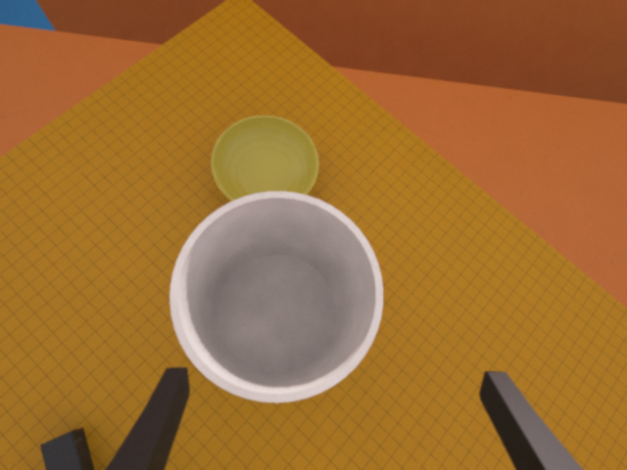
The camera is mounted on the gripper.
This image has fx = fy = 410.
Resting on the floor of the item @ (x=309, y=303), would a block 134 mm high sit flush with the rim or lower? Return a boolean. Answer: false
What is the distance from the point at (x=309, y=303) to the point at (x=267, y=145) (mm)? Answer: 144
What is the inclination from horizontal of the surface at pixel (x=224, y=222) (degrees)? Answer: 89
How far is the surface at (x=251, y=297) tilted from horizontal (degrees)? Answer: 0
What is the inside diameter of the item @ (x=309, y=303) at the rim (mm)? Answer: 109
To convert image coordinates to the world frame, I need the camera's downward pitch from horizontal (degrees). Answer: 71
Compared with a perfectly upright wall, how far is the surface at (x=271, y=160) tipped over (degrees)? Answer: 90
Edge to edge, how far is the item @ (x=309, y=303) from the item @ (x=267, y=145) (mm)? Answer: 23
